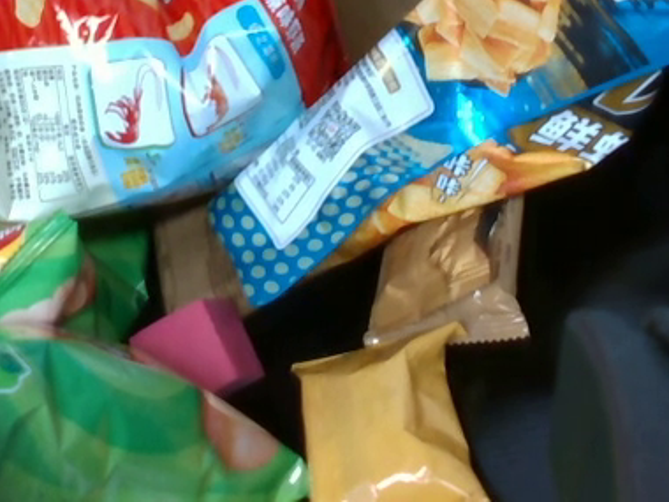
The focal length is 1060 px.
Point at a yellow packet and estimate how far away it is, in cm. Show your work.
Position in the image: (384, 439)
Endpoints: (306, 437), (454, 414)
Apparent span = sqrt((454 - 306)^2 + (437 - 414)^2) = 150 px
True span: about 5.4 cm
Depth = focal length * true span / apparent span = 1060 * 5.4 / 150 = 38.2 cm
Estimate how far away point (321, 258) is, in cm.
38.1
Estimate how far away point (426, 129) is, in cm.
38.8
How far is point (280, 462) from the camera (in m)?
0.385
